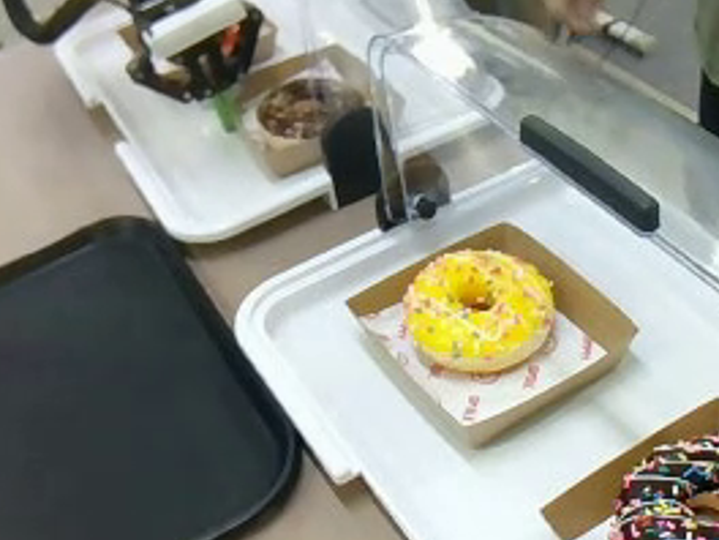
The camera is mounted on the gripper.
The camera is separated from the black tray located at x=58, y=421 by 65 centimeters.
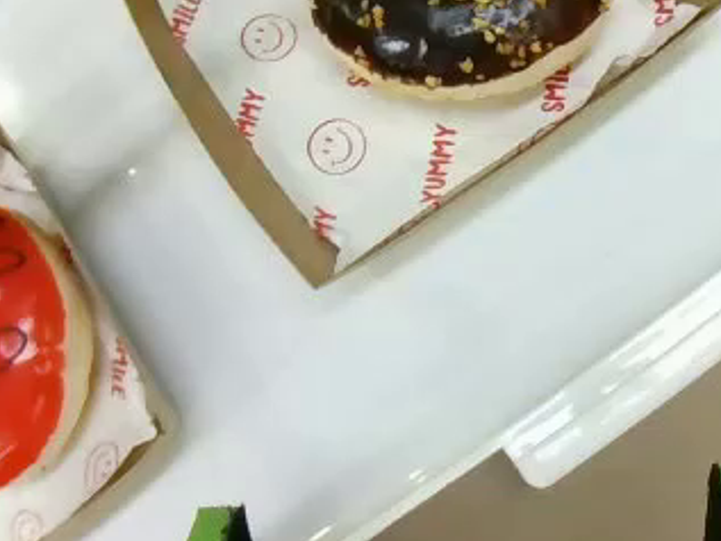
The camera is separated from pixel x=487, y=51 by 21 centimeters.
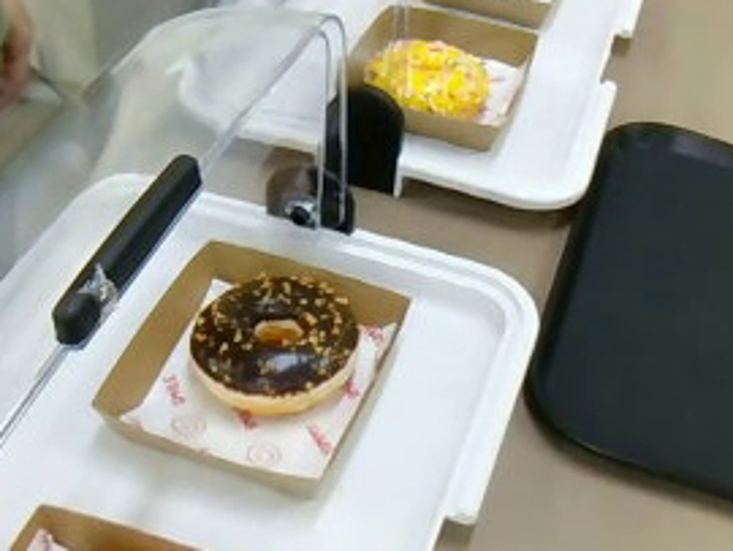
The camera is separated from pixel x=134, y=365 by 53 centimeters.
